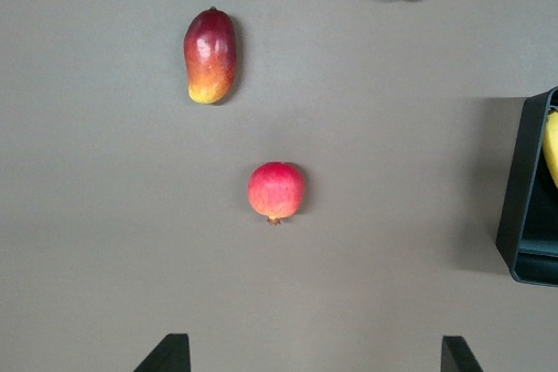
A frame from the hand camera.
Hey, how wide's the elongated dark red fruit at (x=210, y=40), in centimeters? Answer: Around 6.4 cm.
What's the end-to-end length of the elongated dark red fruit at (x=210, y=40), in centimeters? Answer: Around 11.9 cm.
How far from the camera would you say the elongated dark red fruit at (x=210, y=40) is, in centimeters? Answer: Around 54.1 cm.
